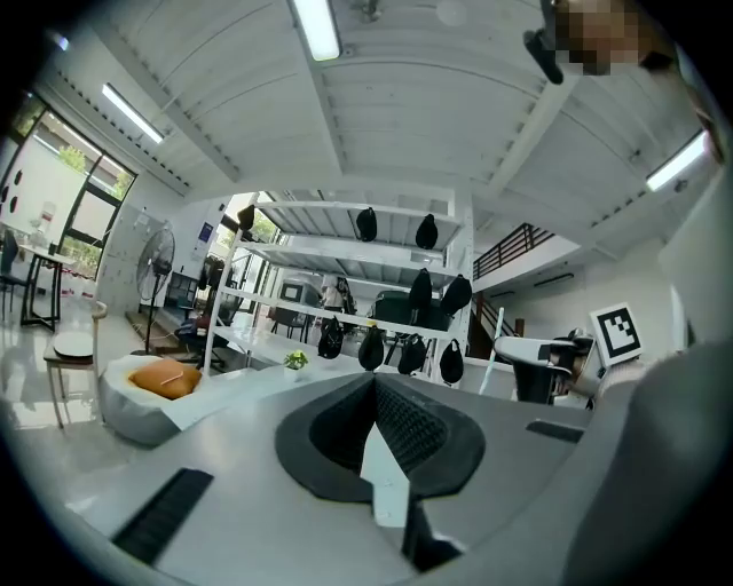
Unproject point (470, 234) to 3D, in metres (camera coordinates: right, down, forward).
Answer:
(0.738, -0.414, 1.125)

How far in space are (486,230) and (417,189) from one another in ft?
12.474

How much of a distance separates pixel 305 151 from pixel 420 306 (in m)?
2.296

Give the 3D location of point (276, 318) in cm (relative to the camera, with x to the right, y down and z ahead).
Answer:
(-147.2, 45.0, 255.5)

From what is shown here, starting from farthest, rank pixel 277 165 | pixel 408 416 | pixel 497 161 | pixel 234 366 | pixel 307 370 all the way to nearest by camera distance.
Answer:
pixel 277 165 → pixel 234 366 → pixel 497 161 → pixel 307 370 → pixel 408 416

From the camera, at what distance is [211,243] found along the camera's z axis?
3.547 meters

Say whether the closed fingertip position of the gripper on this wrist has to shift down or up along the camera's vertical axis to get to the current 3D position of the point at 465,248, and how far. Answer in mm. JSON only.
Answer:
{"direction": "up", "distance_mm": 351}

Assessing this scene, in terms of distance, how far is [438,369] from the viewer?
134.1 cm

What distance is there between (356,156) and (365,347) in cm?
214.6

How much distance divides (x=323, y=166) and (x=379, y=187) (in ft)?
2.830

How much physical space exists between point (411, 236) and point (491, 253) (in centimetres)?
508.7

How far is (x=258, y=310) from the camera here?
178.5cm

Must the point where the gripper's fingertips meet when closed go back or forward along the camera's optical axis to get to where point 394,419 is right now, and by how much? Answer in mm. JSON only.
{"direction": "back", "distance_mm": 23}

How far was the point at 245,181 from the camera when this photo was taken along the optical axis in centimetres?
220.3

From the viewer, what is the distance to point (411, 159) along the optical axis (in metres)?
1.717

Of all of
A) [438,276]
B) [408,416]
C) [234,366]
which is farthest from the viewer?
[234,366]

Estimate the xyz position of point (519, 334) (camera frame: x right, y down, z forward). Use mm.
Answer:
(3378, 993, 3102)

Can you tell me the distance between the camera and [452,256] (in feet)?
5.284

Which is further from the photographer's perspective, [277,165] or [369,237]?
[277,165]

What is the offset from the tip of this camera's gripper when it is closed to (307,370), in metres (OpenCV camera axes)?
(-0.371, 0.419, 0.830)

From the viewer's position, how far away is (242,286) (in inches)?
198.79

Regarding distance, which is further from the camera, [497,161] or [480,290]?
[480,290]

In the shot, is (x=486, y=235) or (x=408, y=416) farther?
(x=486, y=235)

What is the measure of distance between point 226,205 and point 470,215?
5590 mm

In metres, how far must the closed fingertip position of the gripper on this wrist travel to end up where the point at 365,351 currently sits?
0.907

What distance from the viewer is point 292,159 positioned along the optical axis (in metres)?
1.914

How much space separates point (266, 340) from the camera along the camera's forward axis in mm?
1388
